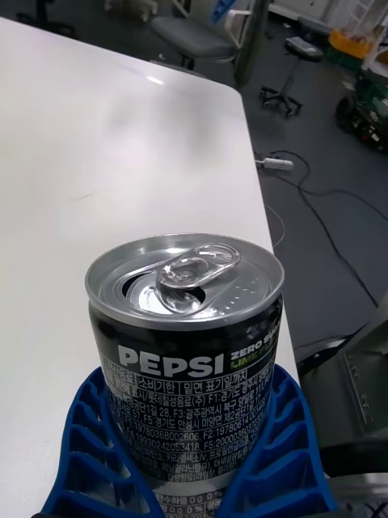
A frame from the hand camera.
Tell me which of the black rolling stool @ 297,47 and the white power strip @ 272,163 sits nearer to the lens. white power strip
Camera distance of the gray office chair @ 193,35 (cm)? 221.8
